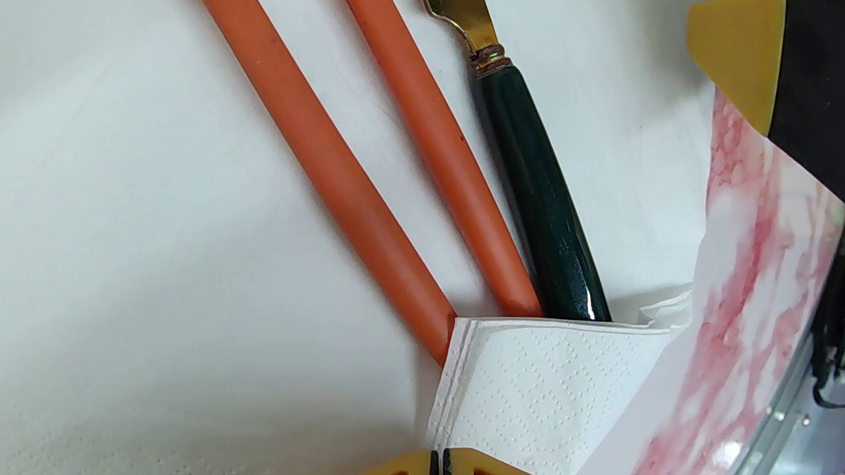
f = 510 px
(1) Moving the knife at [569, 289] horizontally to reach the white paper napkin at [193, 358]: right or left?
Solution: Left
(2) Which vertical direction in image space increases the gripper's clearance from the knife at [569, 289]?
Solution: Down
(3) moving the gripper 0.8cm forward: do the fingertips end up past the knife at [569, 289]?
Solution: Nope
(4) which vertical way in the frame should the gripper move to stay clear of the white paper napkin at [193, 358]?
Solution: Down
